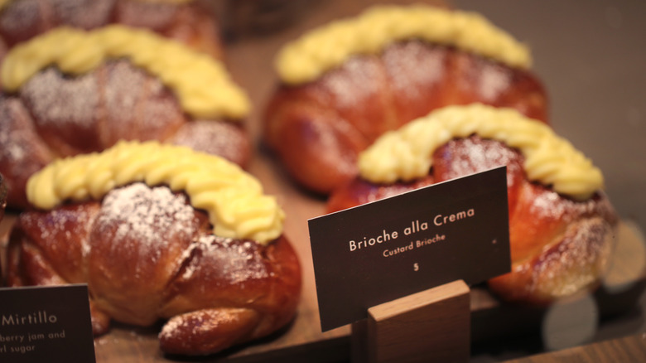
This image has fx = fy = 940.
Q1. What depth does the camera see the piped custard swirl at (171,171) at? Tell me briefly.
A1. Its depth is about 38.6 cm.

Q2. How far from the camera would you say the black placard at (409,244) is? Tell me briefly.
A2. 35.9 cm.

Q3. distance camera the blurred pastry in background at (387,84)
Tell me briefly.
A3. 49.9 cm or so.

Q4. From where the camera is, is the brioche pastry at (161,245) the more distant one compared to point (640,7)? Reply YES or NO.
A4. NO.

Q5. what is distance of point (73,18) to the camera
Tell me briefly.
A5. Close to 53.7 cm.

